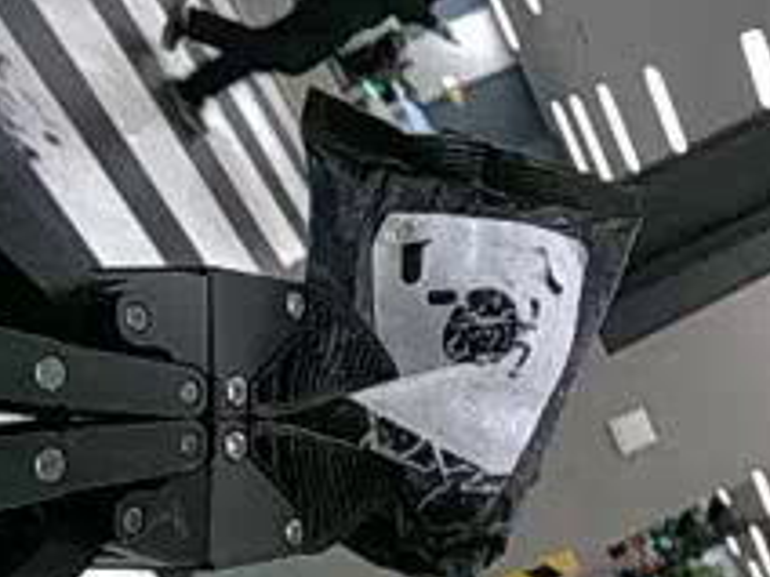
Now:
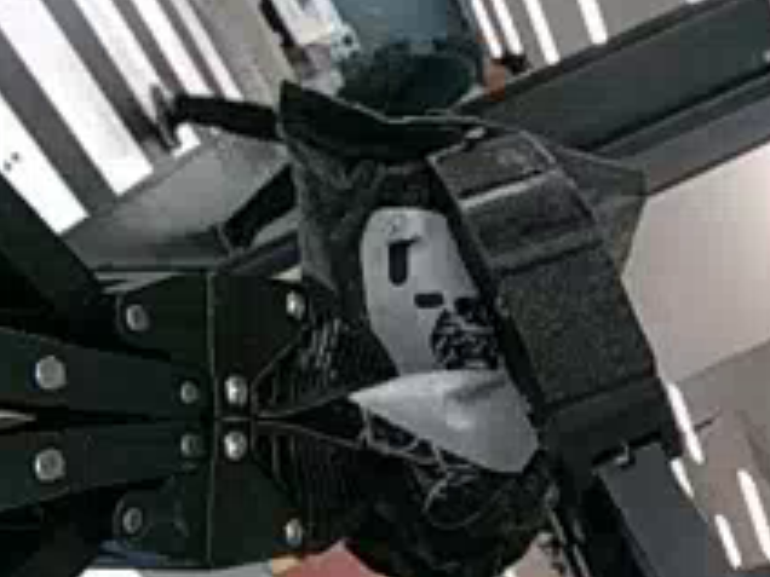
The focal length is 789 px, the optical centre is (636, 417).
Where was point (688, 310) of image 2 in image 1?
out of view
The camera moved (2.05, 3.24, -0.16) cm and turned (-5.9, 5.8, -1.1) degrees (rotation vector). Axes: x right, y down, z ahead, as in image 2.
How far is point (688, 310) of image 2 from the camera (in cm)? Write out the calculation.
Same point in image 1: out of view, so can't triangulate
Depth ≈ 263.7 cm
